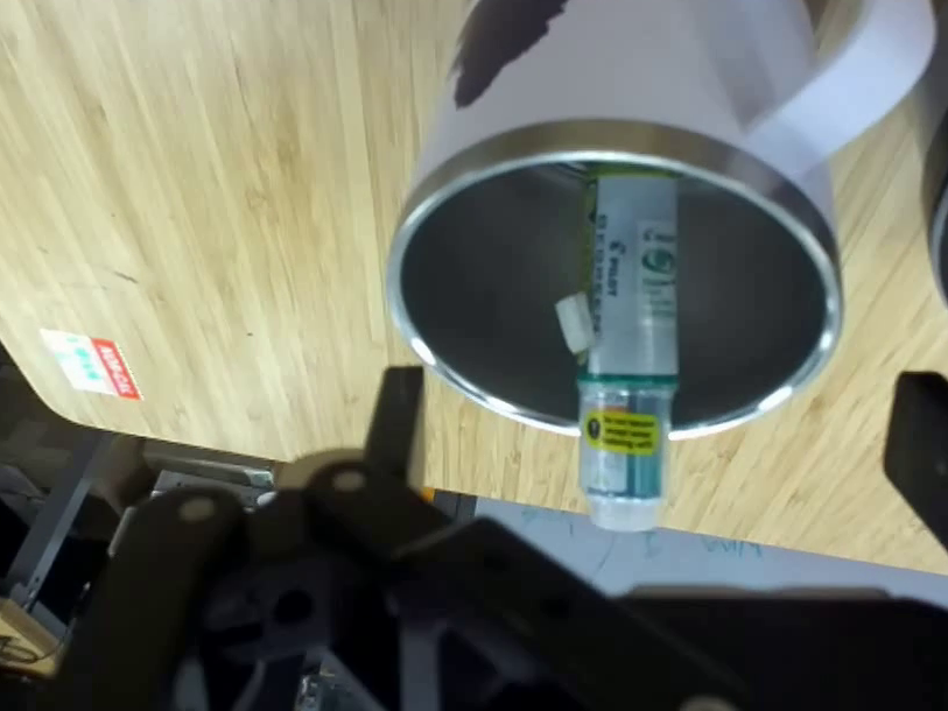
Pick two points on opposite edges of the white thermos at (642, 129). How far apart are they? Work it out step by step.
Actual size ≈ 7.6 cm
Edge pixels: (451, 69), (829, 188)
Size in pixels = √((829 - 451)² + (188 - 69)²) = 396 px
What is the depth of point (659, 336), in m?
0.18
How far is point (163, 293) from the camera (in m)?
0.35
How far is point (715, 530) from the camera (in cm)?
43.7
